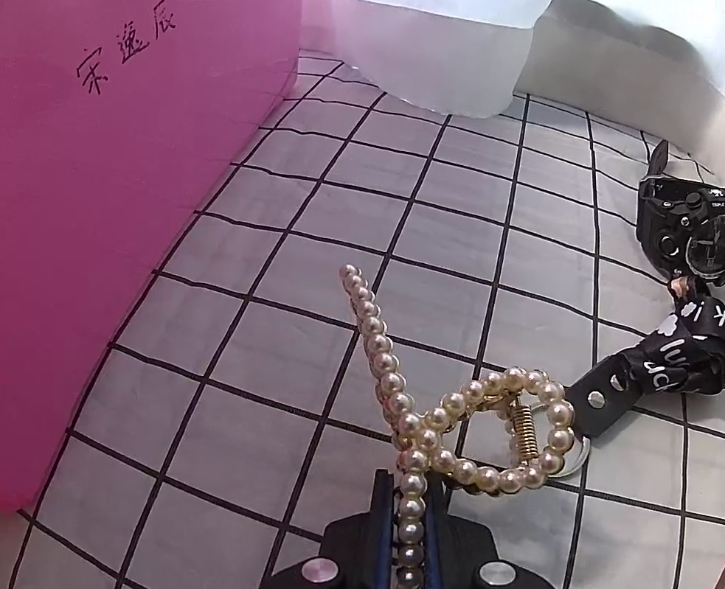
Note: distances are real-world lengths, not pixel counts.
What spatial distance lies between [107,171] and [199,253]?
71mm

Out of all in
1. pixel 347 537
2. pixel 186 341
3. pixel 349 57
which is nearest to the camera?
pixel 347 537

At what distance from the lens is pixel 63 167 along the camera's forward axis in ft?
0.357

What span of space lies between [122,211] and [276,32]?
14.1cm

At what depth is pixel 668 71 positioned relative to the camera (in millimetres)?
254

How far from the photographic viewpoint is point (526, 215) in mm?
216

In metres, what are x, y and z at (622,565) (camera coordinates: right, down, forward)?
(0.089, 0.091, 0.115)

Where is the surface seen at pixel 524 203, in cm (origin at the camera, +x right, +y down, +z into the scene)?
(8.2, -4.9, 22.2)

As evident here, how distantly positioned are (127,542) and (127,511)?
1.1cm

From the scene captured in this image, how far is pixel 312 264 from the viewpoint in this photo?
0.633 feet

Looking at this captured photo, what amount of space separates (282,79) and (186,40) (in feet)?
0.415

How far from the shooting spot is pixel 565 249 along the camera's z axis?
0.666 feet

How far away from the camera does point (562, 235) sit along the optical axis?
20.9 centimetres

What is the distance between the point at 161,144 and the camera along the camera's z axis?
0.157m

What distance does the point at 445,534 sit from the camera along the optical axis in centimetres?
8.4

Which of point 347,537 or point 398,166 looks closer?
point 347,537

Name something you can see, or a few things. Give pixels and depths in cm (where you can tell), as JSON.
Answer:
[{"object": "checked tablecloth", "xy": [275, 335], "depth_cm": 17.1}, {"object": "pink box", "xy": [2, 172]}, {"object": "pearl hair clip", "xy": [467, 423]}]

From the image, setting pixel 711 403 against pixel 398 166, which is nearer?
pixel 711 403
